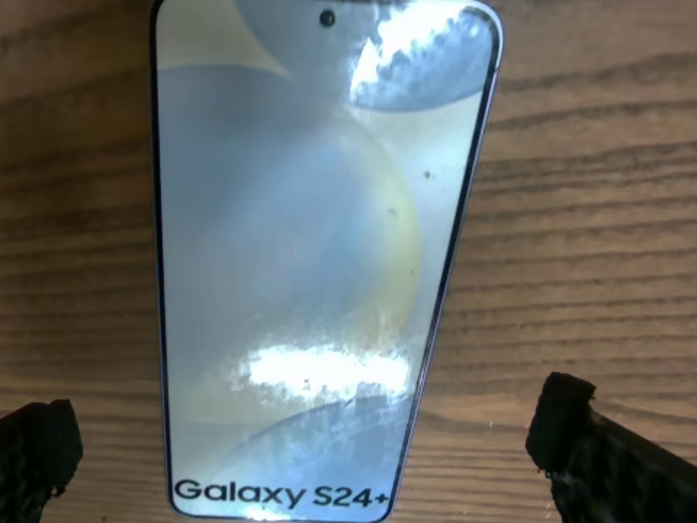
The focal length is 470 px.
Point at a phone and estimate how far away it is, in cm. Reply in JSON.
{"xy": [321, 95], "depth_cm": 10.3}
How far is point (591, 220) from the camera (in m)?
0.126
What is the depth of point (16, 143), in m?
0.114
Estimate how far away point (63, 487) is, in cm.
9.3
